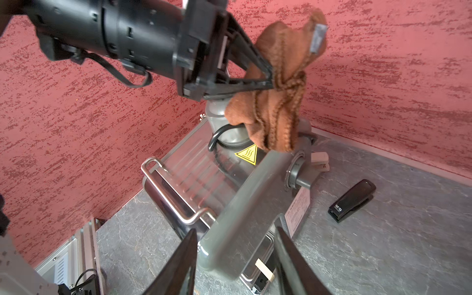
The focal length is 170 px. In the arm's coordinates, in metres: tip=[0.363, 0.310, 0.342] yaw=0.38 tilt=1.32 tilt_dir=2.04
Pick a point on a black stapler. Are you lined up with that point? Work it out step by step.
Black stapler: at (352, 201)
Going straight down, the gripper lands: below the picture
Offset right in the picture ~ 0.166 m
Offset up in the picture ~ 0.150 m
Picture right, in the arm's axes = (cos(yaw), sin(yaw)) = (cos(0.38), sin(0.38)) = (0.929, 0.371)
Picture up, in the arm's axes = (-sin(yaw), cos(yaw)) = (-0.371, 0.929)
Move = offset right * picture right + offset up * picture up = 0.166 * (0.929, 0.371) + 0.150 * (-0.371, 0.929) = (0.099, 0.201) m
New position = tip + move = (0.363, 0.310) + (0.099, 0.201) = (0.462, 0.511) m
Distance to move = sqrt(0.099**2 + 0.201**2) = 0.224 m
Lined up (within 0.02 m)? 0.224 >= 0.02, so no
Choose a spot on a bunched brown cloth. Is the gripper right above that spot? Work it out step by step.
Bunched brown cloth: at (276, 109)
Going straight down, the gripper lands: below the picture
Offset right in the picture ~ 0.045 m
Offset up in the picture ~ 0.109 m
Picture right, in the arm's axes = (cos(yaw), sin(yaw)) = (cos(0.38), sin(0.38)) = (0.929, 0.371)
Picture up, in the arm's axes = (-sin(yaw), cos(yaw)) = (-0.371, 0.929)
Move = offset right * picture right + offset up * picture up = 0.045 * (0.929, 0.371) + 0.109 * (-0.371, 0.929) = (0.001, 0.118) m
New position = tip + move = (0.363, 0.310) + (0.001, 0.118) = (0.364, 0.428) m
Distance to move = sqrt(0.001**2 + 0.118**2) = 0.118 m
Lined up (within 0.02 m)? 0.118 >= 0.02, so no
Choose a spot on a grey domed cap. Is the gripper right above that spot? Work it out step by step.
Grey domed cap: at (216, 107)
Going straight down, the gripper lands: below the picture
Offset right in the picture ~ -0.021 m
Offset up in the picture ~ 0.143 m
Picture right, in the arm's axes = (cos(yaw), sin(yaw)) = (cos(0.38), sin(0.38)) = (0.929, 0.371)
Picture up, in the arm's axes = (-sin(yaw), cos(yaw)) = (-0.371, 0.929)
Move = offset right * picture right + offset up * picture up = -0.021 * (0.929, 0.371) + 0.143 * (-0.371, 0.929) = (-0.073, 0.125) m
New position = tip + move = (0.363, 0.310) + (-0.073, 0.125) = (0.290, 0.435) m
Distance to move = sqrt((-0.073)**2 + 0.125**2) = 0.145 m
Lined up (within 0.02 m)? 0.145 >= 0.02, so no
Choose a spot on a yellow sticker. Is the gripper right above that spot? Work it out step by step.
Yellow sticker: at (247, 154)
Going straight down, the gripper lands: below the picture
Offset right in the picture ~ 0.002 m
Offset up in the picture ~ 0.107 m
Picture right, in the arm's axes = (cos(yaw), sin(yaw)) = (cos(0.38), sin(0.38)) = (0.929, 0.371)
Picture up, in the arm's axes = (-sin(yaw), cos(yaw)) = (-0.371, 0.929)
Move = offset right * picture right + offset up * picture up = 0.002 * (0.929, 0.371) + 0.107 * (-0.371, 0.929) = (-0.038, 0.100) m
New position = tip + move = (0.363, 0.310) + (-0.038, 0.100) = (0.325, 0.410) m
Distance to move = sqrt((-0.038)**2 + 0.100**2) = 0.107 m
Lined up (within 0.02 m)? 0.107 >= 0.02, so no
